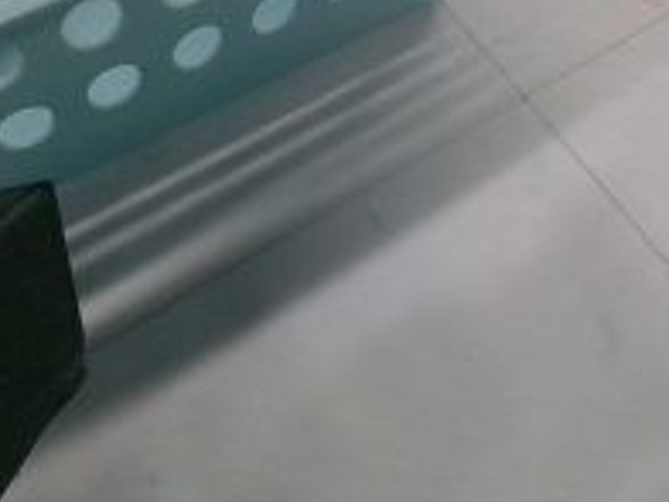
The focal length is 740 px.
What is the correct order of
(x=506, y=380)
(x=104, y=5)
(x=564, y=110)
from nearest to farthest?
(x=104, y=5)
(x=506, y=380)
(x=564, y=110)

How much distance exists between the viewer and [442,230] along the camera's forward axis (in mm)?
139

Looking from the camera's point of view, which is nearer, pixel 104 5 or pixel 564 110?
pixel 104 5

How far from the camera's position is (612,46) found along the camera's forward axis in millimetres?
158

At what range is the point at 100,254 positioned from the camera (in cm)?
13.5

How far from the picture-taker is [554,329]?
131mm

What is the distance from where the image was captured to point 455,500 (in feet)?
0.390

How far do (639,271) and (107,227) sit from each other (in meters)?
0.099

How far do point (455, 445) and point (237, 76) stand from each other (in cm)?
7.8

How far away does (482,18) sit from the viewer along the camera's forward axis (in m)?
0.160

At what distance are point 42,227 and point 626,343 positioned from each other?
0.326 feet

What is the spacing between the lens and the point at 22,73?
10.7 cm

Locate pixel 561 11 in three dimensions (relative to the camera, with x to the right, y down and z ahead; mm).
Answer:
(50, -52, 161)

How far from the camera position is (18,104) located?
0.112 metres

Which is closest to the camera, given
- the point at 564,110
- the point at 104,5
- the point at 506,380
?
the point at 104,5

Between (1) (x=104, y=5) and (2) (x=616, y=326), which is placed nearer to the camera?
(1) (x=104, y=5)

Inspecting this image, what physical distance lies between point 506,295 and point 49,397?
0.082m

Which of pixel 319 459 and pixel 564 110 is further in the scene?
pixel 564 110

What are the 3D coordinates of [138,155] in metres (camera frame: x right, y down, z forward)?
(-0.037, -0.018, 0.143)

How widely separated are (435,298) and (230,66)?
2.21 inches

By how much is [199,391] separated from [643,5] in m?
0.126

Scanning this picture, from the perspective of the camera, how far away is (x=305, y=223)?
0.455 feet

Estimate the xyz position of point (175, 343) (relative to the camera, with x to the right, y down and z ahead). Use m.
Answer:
(-0.027, 0.016, 0.129)
